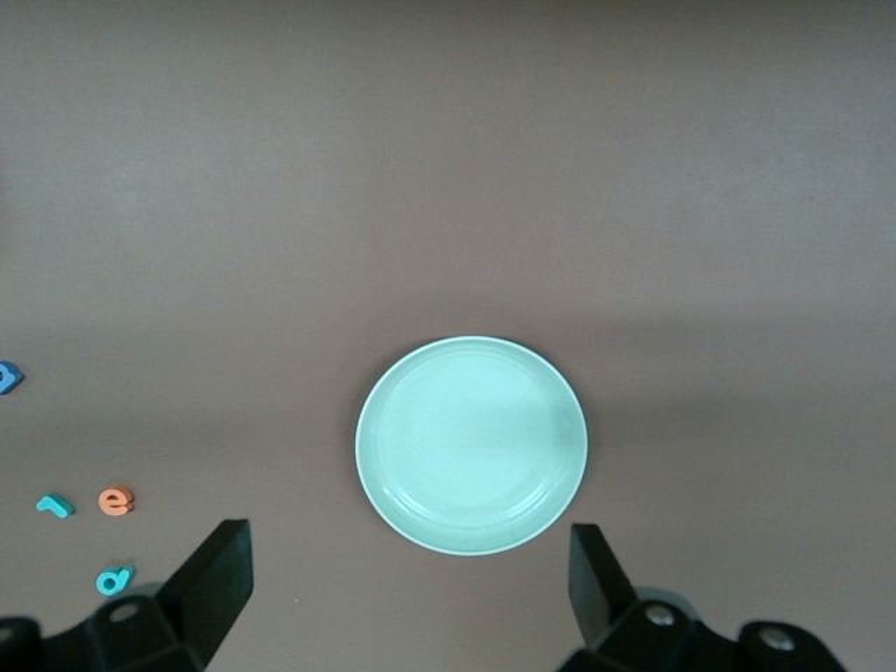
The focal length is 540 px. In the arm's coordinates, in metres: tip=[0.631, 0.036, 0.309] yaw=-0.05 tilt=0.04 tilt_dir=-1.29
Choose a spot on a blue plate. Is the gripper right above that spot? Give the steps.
Blue plate: at (471, 441)
Going straight down, the gripper lands at: (431, 356)
Gap right in the picture ≈ 0.034 m
Gap up in the picture ≈ -0.080 m
Picture right, in the arm's axes = (cos(yaw), sin(yaw)) = (cos(-0.05), sin(-0.05)) = (0.999, -0.050)
Picture up, in the arm's axes = (-sin(yaw), cos(yaw)) = (0.050, 0.999)
Move = gap right × picture right + gap up × picture up = 0.034 × (0.999, -0.050) + (-0.080) × (0.050, 0.999) = (0.030, -0.082) m
Target = tip + move = (0.631, 0.036) + (0.030, -0.082) = (0.661, -0.046) m
Distance to move = √(0.030² + (-0.082)²) = 0.087 m
Lined up (within 0.02 m)? 0.087 ≥ 0.02, so no
